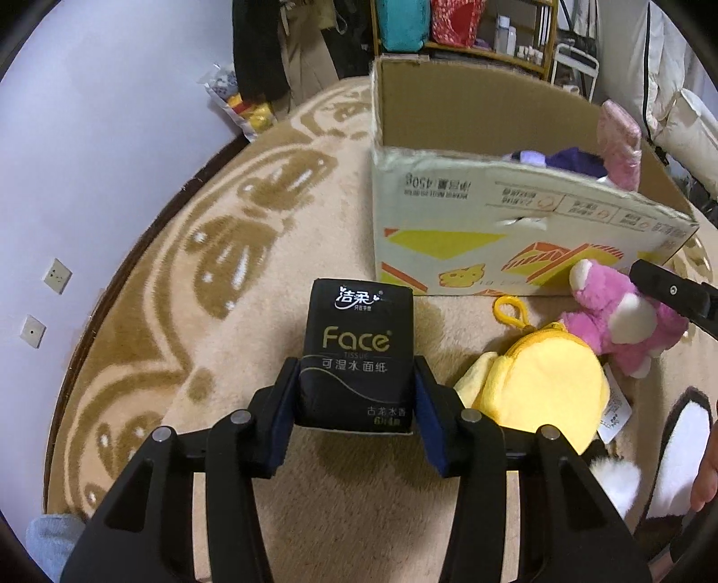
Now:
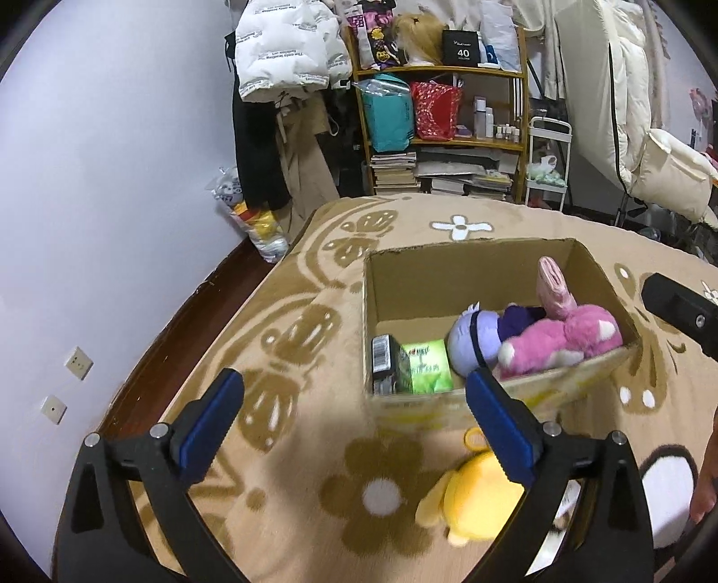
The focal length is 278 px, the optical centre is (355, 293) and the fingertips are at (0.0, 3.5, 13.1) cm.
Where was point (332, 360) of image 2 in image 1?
[322, 200]
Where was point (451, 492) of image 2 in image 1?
[496, 382]
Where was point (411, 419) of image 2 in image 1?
[440, 240]
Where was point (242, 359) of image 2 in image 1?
[212, 210]
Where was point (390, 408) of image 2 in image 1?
[414, 192]
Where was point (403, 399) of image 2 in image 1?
[438, 168]
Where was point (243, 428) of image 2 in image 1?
[200, 289]
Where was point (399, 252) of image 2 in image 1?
[418, 63]
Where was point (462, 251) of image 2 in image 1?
[497, 80]
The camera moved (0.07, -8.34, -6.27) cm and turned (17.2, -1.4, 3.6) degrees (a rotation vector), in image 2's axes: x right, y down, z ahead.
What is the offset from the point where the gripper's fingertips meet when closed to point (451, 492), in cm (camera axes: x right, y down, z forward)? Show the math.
Same point in image 1: (496, 382)
Lens distortion: too large to triangulate
Estimated depth ≈ 16.0 cm
Right of the camera ≈ 7.3 cm
Down from the camera ≈ 15.1 cm
Offset = (right, down, depth) - fingertips = (7.3, 15.1, 16.0) - (0.0, 3.5, 13.1) = (7.3, 11.6, 2.9) cm
Would the fingertips close on that exact spot? no
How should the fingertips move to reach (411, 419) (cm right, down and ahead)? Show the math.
Same point in image 1: (440, 240)
Lens distortion: too large to triangulate
Estimated depth ≈ 19.0 cm
Right of the camera ≈ 4.2 cm
Down from the camera ≈ 9.5 cm
Offset = (right, down, depth) - fingertips = (4.2, 9.5, 19.0) - (0.0, 3.5, 13.1) = (4.2, 6.0, 5.9) cm
Would the fingertips close on that exact spot? no
